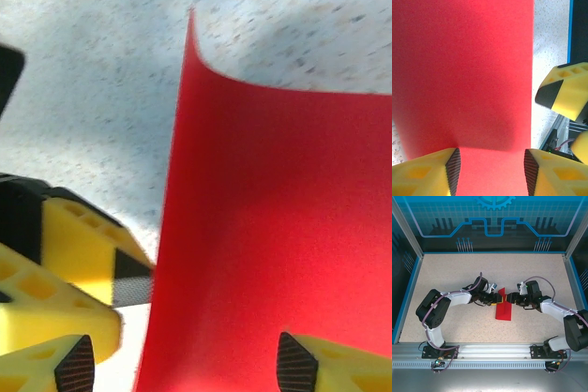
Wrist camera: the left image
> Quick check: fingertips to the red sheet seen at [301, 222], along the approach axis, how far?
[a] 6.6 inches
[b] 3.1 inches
[b]
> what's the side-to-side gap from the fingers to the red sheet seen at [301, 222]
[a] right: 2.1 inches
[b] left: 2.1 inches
[a]
